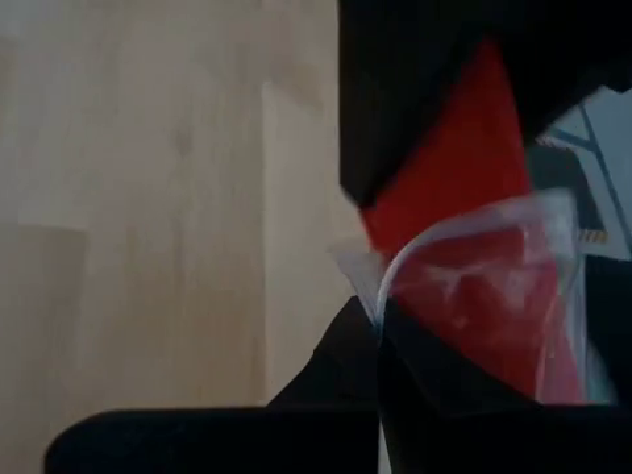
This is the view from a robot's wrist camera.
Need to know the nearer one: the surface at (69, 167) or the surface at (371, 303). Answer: surface at (371, 303)
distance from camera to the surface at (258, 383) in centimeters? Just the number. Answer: 21.2
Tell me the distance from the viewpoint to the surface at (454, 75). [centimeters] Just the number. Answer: 8.8
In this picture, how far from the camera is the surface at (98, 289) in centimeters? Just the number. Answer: 19.6
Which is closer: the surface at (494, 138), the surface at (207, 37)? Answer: surface at (494, 138)
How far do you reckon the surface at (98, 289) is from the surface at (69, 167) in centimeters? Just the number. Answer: 6.2
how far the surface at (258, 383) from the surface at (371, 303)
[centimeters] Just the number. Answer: 13.6
